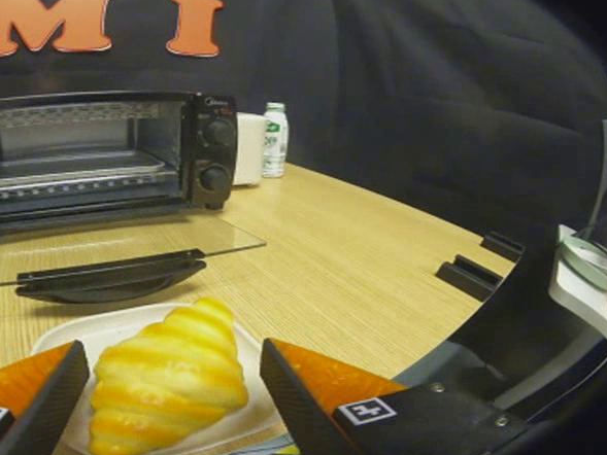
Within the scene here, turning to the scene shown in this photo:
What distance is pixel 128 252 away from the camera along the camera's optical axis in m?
0.318

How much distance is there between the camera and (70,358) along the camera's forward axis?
105 millimetres

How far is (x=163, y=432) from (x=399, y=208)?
63.1 centimetres

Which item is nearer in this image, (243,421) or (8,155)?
(243,421)

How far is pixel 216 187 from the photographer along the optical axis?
426mm

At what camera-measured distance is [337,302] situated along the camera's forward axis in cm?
31.1

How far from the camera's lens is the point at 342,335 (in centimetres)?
26.5

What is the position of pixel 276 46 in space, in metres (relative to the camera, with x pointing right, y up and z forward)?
(-0.029, 0.680, 0.976)

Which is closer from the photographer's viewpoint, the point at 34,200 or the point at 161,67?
the point at 34,200

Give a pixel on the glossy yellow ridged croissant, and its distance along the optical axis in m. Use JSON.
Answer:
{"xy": [167, 379], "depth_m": 0.123}

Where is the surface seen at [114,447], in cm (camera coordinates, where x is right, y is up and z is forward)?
(-6.8, -11.0, 9.7)

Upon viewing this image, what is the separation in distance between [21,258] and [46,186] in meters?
0.107

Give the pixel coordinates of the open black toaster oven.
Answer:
(81, 162)

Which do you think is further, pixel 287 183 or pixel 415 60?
pixel 415 60

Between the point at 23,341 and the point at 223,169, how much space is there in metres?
0.331

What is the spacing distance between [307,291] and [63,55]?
2.852 feet

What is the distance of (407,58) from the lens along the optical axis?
0.917 metres

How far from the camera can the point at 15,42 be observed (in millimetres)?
487

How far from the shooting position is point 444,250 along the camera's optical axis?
0.496 meters
